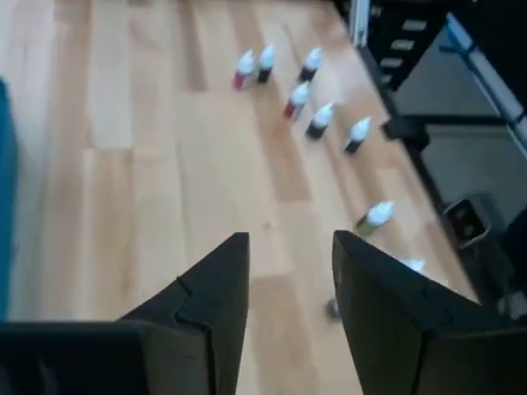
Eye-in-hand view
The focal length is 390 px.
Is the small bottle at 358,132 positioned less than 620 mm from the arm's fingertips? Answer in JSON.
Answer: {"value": true}
